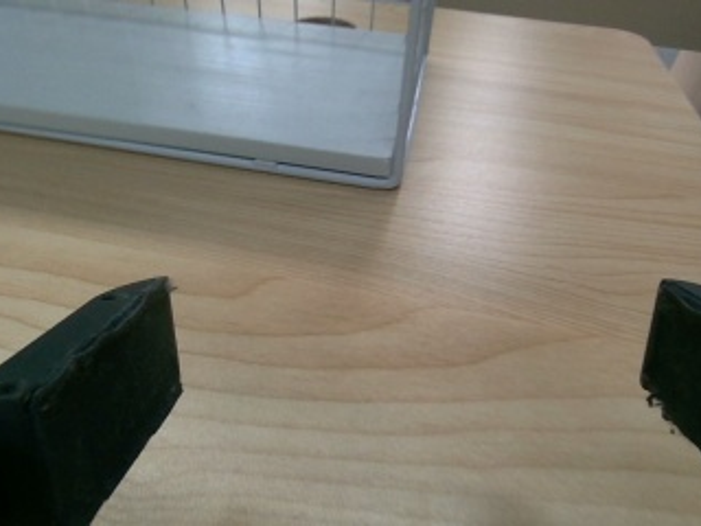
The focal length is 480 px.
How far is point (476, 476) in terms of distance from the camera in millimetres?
122

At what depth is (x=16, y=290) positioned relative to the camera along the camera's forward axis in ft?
0.550

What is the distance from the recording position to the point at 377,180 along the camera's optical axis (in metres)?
0.211

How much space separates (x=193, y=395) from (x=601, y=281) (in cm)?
14.6

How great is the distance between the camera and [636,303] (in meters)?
0.166

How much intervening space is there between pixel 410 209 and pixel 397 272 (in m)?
0.039

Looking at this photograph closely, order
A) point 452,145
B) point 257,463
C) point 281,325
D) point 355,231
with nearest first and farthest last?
point 257,463 → point 281,325 → point 355,231 → point 452,145

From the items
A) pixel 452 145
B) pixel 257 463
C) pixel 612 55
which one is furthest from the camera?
pixel 612 55

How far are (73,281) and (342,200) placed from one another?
0.350 ft

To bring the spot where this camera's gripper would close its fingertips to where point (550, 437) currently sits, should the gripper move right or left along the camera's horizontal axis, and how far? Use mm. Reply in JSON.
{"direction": "right", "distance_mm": 42}

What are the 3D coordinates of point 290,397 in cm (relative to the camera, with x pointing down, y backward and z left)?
(3.9, -13.8, 1.7)

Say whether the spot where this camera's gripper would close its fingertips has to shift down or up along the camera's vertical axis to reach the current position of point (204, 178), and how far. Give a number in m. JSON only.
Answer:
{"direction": "up", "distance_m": 0.045}

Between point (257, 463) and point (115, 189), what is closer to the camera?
point (257, 463)

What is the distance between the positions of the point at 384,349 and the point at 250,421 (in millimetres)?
45

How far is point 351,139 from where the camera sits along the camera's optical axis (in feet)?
0.712

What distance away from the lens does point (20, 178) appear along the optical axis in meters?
0.216

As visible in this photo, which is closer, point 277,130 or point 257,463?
point 257,463

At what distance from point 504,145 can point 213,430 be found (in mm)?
195

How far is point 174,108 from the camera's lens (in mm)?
235

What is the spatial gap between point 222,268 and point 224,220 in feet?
0.093

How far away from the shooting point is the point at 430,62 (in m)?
0.323

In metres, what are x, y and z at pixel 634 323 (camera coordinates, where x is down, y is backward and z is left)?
(0.021, -0.159, -0.098)

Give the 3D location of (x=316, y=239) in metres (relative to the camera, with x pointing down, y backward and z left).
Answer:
(-0.009, -0.188, 0.013)

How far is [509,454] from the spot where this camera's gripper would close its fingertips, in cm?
5.6

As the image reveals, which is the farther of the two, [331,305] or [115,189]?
[115,189]

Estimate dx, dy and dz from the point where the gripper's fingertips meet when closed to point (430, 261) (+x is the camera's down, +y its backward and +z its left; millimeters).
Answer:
(-7, -68, -17)

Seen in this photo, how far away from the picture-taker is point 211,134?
0.722 feet
